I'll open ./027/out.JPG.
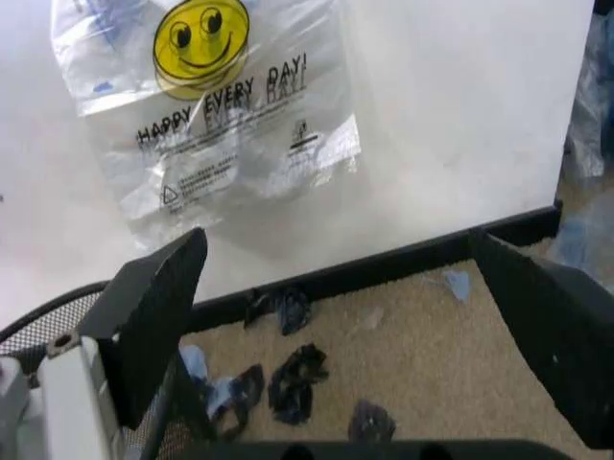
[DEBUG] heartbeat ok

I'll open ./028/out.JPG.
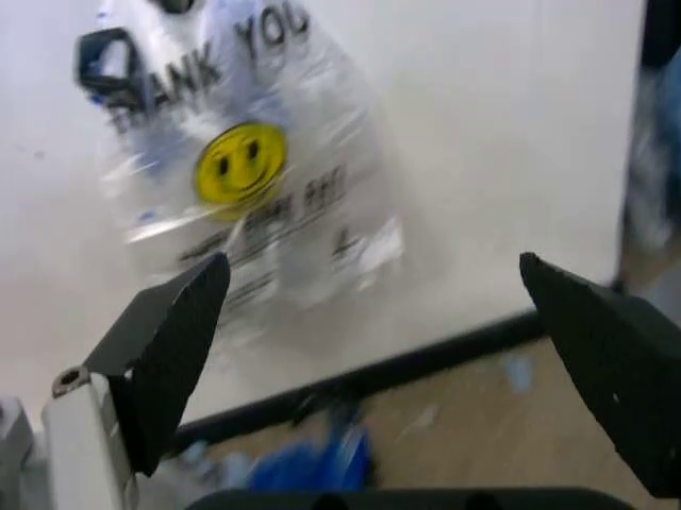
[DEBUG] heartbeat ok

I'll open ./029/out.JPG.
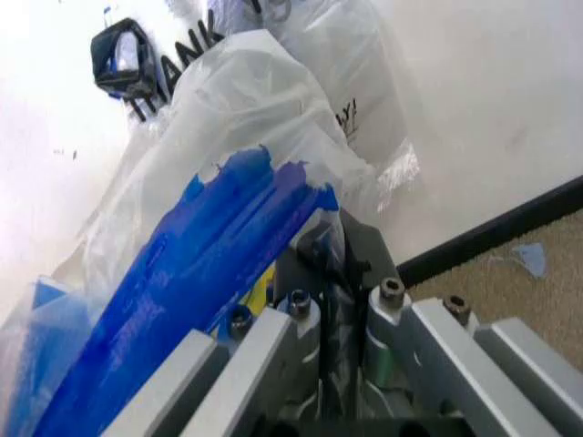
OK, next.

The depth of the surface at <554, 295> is 44.1 cm.
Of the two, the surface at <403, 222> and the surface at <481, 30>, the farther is the surface at <403, 222>.
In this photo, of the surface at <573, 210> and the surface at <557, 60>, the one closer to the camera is the surface at <557, 60>.
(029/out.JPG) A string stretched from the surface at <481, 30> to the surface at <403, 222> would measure 22.7 cm.
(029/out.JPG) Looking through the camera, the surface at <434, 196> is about 47.0 cm away.
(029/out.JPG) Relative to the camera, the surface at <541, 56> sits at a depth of 37.5 cm.
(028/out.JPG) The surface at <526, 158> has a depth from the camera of 46.0 cm.
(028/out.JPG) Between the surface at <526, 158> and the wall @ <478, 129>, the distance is 7.8 cm.
